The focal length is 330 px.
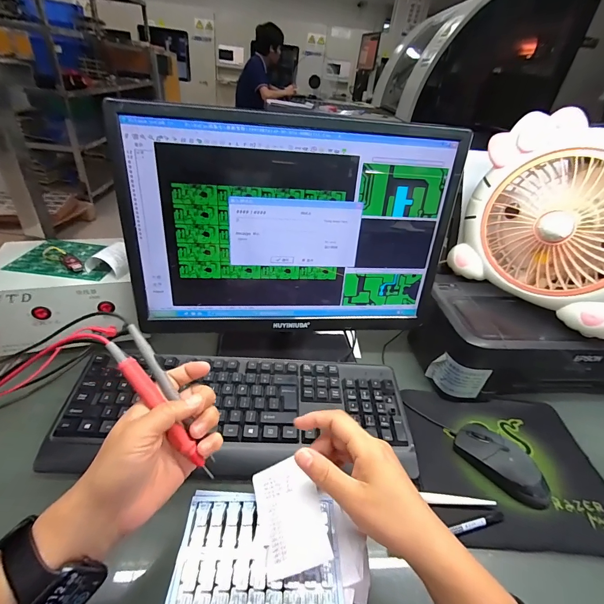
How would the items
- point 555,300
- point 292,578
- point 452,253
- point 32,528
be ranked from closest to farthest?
point 32,528 → point 292,578 → point 555,300 → point 452,253

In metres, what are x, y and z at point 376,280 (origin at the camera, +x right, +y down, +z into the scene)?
(0.114, -0.032, 0.505)

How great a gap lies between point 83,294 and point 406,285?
1.568 feet

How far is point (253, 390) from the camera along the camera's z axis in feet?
1.472

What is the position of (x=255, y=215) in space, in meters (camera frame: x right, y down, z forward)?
(-0.061, -0.113, 0.435)

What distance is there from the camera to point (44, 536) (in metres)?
0.220

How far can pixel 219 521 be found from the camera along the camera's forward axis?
29.3 cm

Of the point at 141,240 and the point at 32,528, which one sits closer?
the point at 32,528

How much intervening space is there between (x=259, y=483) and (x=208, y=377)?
0.610ft

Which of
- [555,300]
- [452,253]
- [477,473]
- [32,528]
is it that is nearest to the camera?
[32,528]

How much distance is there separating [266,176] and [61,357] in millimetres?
684

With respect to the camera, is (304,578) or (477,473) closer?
(304,578)

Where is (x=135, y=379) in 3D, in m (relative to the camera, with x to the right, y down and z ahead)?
(-0.138, 0.064, 0.275)

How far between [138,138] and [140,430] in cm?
31.6

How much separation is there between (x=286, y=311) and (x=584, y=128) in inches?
18.15

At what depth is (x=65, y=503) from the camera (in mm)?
231

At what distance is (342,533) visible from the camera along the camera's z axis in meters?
0.291

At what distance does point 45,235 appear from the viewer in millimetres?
565

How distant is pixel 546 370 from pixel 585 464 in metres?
0.133

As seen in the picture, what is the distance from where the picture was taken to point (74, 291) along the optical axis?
472 mm

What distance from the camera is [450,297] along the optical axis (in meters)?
0.530

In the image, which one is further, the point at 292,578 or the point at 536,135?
the point at 536,135

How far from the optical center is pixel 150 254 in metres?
0.438
